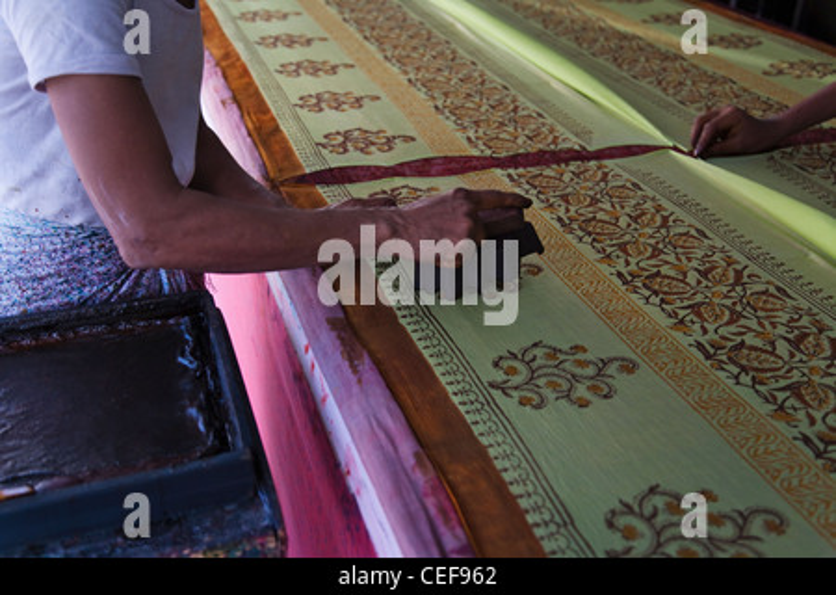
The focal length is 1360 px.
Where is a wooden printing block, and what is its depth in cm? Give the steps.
Pixel: (504, 240)
Opposite edges: (417, 290), (532, 225)
Size in the image = √((532 − 417)² + (290 − 225)²) = 132 px
Actual size ≈ 13.0 cm
Depth = focal length × actual size ÷ size in the image = 1360 × 13.0 ÷ 132 = 133.9 cm
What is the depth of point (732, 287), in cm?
138.9
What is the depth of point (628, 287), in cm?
139.3
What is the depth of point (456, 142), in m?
1.776
